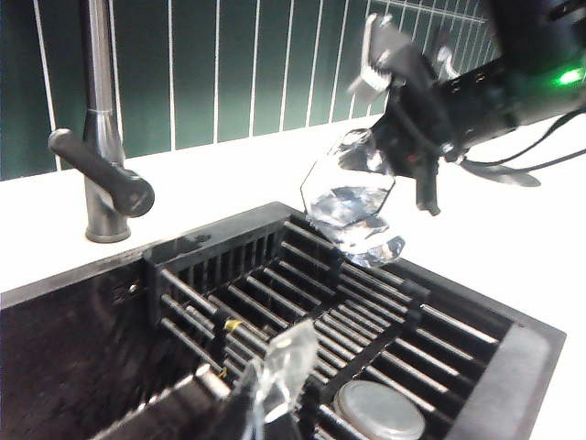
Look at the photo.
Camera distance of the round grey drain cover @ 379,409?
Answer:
0.363m
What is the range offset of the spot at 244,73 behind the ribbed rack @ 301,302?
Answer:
0.110m
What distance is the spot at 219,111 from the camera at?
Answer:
0.634m
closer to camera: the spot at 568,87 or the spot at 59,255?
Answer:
the spot at 568,87
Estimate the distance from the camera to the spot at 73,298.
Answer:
0.393m
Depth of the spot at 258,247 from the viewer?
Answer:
0.550m
